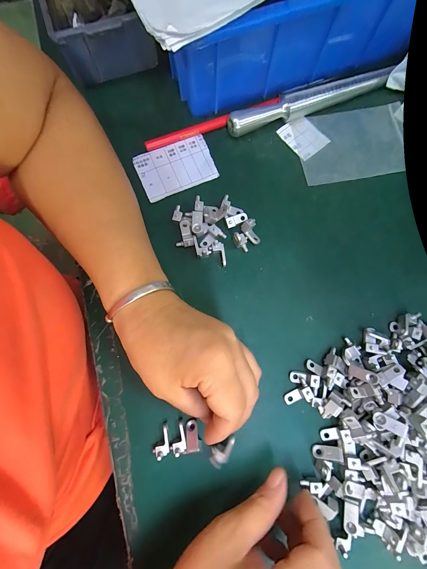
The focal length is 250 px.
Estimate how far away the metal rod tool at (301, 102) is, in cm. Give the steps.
Edge pixels: (227, 125), (393, 69)
Physical size across the line of sight ≈ 18.1 cm
Apparent size = sqrt((393 - 227)^2 + (125 - 69)^2) = 175 px
Distance from the camera = focal length * physical size / apparent size = 250 * 18.1 / 175 = 25.9 cm
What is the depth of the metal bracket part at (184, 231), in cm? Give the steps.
Edge pixels: (187, 219), (184, 247)
Physical size across the line of sight ≈ 2.6 cm
Apparent size = sqrt((187 - 184)^2 + (247 - 219)^2) = 28 px
Distance from the camera = focal length * physical size / apparent size = 250 * 2.6 / 28 = 23.2 cm
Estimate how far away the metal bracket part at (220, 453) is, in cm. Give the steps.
Edge pixels: (208, 454), (235, 441)
Physical size across the line of sight ≈ 2.4 cm
Apparent size = sqrt((235 - 208)^2 + (454 - 441)^2) = 30 px
Distance from the camera = focal length * physical size / apparent size = 250 * 2.4 / 30 = 20.0 cm
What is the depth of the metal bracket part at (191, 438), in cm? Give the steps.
Edge pixels: (192, 418), (192, 453)
Physical size across the line of sight ≈ 2.9 cm
Apparent size = 453 - 418 = 35 px
Distance from the camera = focal length * physical size / apparent size = 250 * 2.9 / 35 = 20.7 cm
